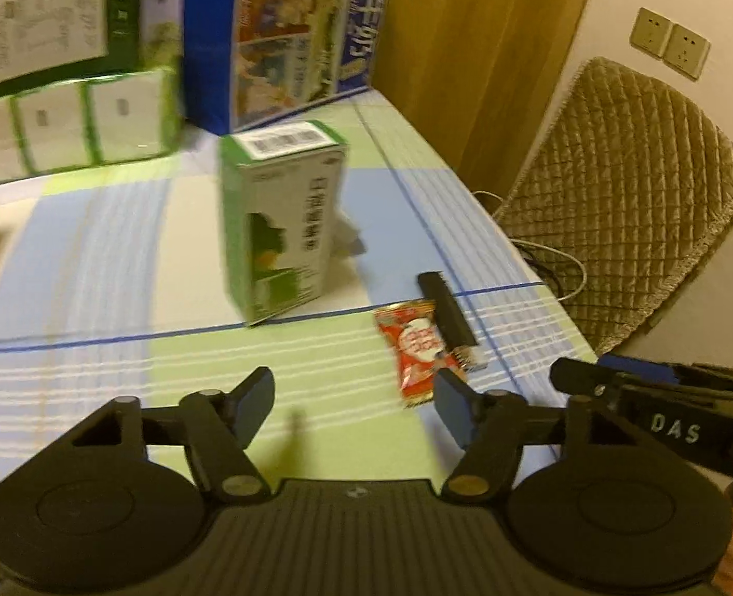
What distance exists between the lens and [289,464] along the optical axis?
186 millimetres

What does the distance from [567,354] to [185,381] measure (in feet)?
0.880

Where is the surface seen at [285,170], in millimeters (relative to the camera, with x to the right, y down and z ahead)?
(-36, -57, 166)

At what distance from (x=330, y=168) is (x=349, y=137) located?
27.3cm

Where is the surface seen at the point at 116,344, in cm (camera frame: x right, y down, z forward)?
(-15.5, 3.0, 20.4)

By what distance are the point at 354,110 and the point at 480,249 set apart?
11.14 inches

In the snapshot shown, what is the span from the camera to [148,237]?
0.870ft

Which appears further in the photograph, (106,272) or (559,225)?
(559,225)

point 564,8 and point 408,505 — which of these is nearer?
point 408,505

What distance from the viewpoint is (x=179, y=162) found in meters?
0.335

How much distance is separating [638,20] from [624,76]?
15.0 centimetres

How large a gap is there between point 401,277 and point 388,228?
0.056m

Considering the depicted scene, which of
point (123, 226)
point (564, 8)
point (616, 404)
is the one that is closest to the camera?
point (616, 404)

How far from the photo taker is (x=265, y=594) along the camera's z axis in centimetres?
3.8

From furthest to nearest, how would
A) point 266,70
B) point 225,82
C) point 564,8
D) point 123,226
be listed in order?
1. point 564,8
2. point 266,70
3. point 225,82
4. point 123,226

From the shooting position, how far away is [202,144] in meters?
0.365

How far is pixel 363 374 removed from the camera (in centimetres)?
23.0

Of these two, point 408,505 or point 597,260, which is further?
point 597,260

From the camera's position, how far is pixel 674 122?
1.484 ft

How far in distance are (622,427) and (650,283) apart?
63.3cm

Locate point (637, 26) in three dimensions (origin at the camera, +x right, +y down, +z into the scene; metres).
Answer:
(0.538, -0.520, 0.475)

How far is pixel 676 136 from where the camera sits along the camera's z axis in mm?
454

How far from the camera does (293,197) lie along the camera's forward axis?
0.591 feet
